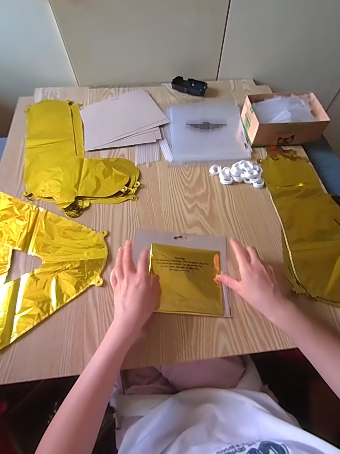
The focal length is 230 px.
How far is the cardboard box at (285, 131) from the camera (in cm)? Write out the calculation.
Edge pixels: (241, 121), (329, 117)
True size ~ 23.0 cm
Size in the image = sqrt((329 - 241)**2 + (121 - 117)**2) = 88 px
Depth = focal length * true size / size in the image = 230 * 23.0 / 88 = 60.1 cm
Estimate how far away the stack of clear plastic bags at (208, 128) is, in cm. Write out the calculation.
Edge pixels: (167, 135), (245, 135)
True size ~ 21.8 cm
Size in the image = 245 - 167 = 78 px
Depth = focal length * true size / size in the image = 230 * 21.8 / 78 = 64.3 cm
